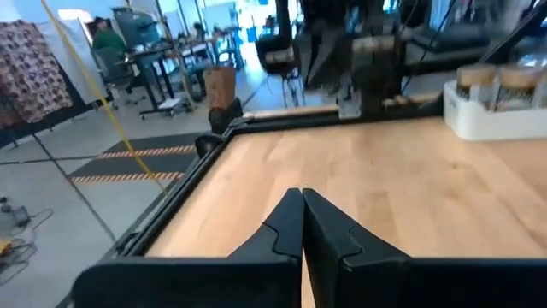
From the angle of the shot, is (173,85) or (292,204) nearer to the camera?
(292,204)

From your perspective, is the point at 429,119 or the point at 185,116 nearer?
the point at 429,119

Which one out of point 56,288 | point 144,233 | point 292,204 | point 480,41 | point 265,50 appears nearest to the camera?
point 292,204

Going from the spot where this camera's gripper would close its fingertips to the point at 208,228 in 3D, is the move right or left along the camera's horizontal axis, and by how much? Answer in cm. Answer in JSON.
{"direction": "left", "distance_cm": 11.4}

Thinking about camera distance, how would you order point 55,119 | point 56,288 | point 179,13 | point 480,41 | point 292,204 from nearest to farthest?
point 292,204 → point 480,41 → point 56,288 → point 179,13 → point 55,119

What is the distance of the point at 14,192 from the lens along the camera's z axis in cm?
275.6

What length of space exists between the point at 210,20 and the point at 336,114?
447.2 centimetres

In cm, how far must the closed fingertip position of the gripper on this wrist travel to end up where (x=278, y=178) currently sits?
40.9

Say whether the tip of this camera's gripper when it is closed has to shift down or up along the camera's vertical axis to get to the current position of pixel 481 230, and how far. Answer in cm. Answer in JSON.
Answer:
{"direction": "down", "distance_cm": 6.9}

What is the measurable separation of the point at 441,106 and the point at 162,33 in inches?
182.20

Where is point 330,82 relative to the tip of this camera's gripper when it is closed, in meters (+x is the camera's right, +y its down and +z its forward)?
(0.054, -0.107, 0.217)

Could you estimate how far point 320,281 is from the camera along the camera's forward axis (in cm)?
8.0

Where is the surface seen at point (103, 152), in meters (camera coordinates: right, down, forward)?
(-2.087, -0.052, 3.336)

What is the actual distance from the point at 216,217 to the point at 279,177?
0.140 m

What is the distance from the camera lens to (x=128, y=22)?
4099 mm

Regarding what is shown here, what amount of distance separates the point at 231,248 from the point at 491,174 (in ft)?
1.316

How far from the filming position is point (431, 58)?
850 millimetres

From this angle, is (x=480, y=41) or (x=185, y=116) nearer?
(x=480, y=41)

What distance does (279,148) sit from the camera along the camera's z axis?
2.070 feet

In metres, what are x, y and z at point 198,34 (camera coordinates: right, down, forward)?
(-1.256, -1.990, 4.489)

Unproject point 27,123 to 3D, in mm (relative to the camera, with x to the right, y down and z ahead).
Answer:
(-3858, -518, 4261)

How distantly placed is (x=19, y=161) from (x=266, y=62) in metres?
4.633

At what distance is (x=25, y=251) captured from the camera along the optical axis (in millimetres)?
1871

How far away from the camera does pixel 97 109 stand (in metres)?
5.443

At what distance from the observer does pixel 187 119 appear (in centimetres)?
391.8

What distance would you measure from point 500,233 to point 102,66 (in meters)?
5.216

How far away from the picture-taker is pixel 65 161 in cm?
330.2
